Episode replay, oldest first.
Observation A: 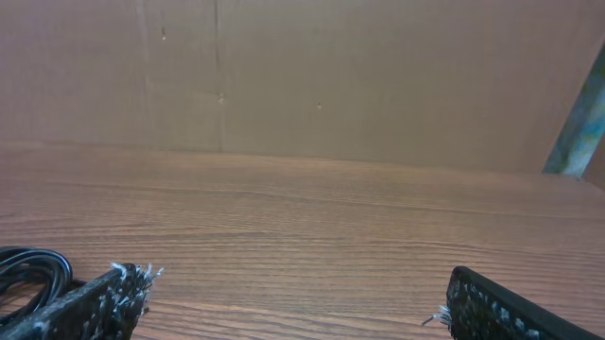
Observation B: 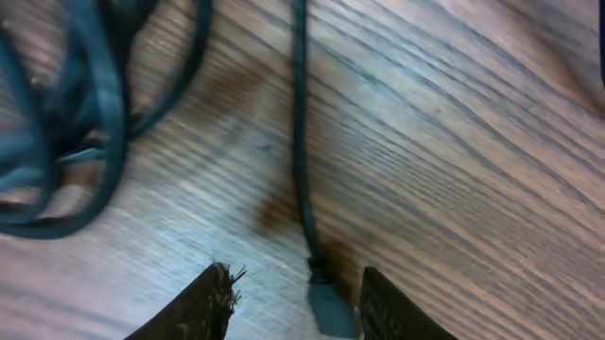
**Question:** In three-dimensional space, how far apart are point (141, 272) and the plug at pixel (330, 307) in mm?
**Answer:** Roughly 77 millimetres

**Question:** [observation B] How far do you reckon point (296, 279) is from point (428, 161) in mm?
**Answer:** Roughly 67 millimetres

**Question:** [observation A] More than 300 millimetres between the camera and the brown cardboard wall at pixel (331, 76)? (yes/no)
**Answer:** Yes

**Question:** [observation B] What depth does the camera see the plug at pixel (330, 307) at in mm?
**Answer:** Roughly 119 millimetres

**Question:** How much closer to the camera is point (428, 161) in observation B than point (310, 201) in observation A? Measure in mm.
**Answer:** 370 millimetres

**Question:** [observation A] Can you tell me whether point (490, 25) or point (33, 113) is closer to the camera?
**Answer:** Point (490, 25)

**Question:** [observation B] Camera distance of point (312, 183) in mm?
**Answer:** Roughly 113 millimetres

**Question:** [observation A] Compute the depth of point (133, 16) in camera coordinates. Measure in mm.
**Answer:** Roughly 543 millimetres

